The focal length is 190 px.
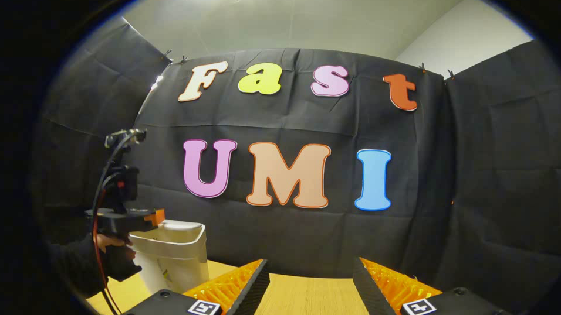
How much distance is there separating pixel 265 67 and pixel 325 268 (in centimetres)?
120.5

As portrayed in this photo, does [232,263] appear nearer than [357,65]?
Yes

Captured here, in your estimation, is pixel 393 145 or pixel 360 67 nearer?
pixel 393 145

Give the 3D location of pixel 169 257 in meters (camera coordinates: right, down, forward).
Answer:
(-0.253, 0.221, 0.311)

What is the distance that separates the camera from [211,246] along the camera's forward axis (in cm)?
76.3

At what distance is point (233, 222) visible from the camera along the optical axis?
774mm

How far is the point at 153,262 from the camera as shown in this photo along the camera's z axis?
0.291 metres

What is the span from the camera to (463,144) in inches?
27.25

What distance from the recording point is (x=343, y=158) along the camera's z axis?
77.3 centimetres

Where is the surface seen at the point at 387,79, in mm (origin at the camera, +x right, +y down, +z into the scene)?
(571, -539, 905)

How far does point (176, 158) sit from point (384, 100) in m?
1.090

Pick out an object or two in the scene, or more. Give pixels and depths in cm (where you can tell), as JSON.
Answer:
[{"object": "wooden desktop", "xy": [301, 314], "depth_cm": 37.0}, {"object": "garbage bin", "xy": [173, 259], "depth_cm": 31.5}, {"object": "black cloth wall", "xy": [496, 198]}]

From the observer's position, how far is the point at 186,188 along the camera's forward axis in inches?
33.22

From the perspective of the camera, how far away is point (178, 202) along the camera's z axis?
0.824 metres

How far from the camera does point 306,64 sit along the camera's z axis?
38.84 inches

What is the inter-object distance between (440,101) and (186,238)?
1473mm

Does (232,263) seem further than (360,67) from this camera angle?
No

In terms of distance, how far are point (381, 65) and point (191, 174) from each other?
4.117ft
